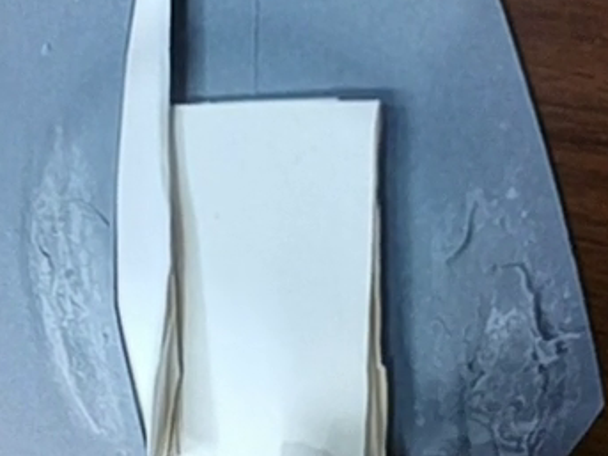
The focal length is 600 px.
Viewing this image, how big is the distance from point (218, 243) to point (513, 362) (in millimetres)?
51

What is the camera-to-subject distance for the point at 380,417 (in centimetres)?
9.2

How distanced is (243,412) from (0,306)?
78 millimetres

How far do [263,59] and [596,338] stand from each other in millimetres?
65

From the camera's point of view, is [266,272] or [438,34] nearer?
[438,34]

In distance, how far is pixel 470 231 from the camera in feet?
0.265

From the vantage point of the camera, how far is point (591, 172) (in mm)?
73

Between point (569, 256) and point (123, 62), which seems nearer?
point (569, 256)

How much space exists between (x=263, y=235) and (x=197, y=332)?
2.5 cm

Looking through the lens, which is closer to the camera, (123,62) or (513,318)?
(513,318)

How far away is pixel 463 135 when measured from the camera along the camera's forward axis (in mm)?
78

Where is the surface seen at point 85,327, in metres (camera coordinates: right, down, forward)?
(-0.047, 0.022, 0.125)

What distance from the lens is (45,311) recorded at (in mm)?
131

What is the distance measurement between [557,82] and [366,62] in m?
0.027

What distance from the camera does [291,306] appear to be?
0.096 metres

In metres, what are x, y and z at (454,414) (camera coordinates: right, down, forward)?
(0.023, 0.029, 0.088)

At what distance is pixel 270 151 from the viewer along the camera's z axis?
9.2cm

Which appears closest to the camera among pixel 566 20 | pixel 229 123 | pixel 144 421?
pixel 566 20

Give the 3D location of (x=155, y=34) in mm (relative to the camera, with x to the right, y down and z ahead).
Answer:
(-26, -33, 98)

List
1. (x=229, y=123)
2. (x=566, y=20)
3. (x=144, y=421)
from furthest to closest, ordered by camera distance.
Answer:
1. (x=144, y=421)
2. (x=229, y=123)
3. (x=566, y=20)

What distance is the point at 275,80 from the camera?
0.294 feet

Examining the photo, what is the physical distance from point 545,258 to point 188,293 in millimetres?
61

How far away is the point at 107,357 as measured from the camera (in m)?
0.124
